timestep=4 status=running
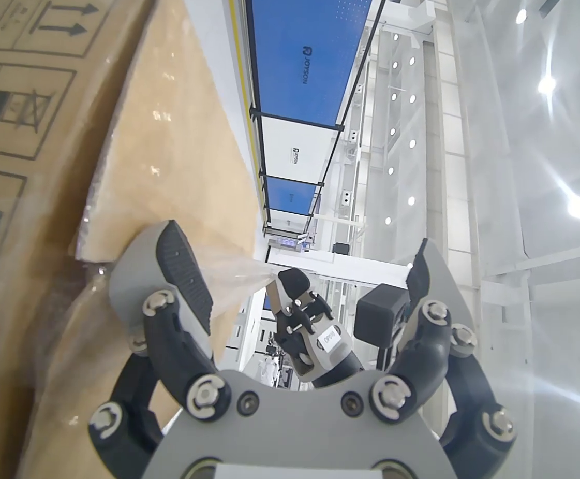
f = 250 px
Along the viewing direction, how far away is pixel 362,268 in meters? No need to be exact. About 6.9 metres from the camera.
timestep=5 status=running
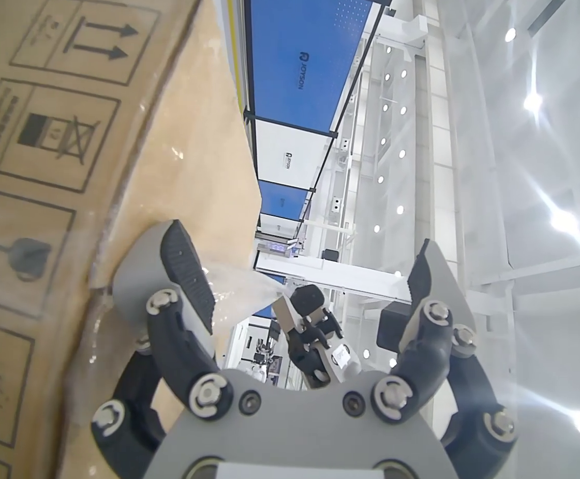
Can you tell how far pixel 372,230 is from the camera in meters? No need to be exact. About 8.4 metres from the camera.
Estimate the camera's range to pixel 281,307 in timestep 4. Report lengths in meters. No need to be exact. Roughly 0.3 metres from the viewpoint.
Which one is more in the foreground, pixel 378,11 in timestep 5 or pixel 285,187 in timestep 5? Pixel 378,11 in timestep 5 is nearer.
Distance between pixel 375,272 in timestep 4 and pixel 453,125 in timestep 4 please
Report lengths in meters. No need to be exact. Just about 4.9 metres.
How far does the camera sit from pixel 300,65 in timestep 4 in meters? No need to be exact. That's 2.3 metres.
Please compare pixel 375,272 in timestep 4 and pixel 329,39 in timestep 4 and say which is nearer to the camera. Looks like pixel 329,39 in timestep 4.
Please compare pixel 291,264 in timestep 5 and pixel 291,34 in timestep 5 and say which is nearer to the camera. Pixel 291,34 in timestep 5 is in front.
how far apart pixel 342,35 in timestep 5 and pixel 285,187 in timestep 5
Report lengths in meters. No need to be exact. Close to 2.6 metres.
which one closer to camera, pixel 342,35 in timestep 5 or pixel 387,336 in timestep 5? Pixel 387,336 in timestep 5 sits closer.
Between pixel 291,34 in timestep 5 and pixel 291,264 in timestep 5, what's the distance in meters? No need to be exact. About 5.7 metres apart.
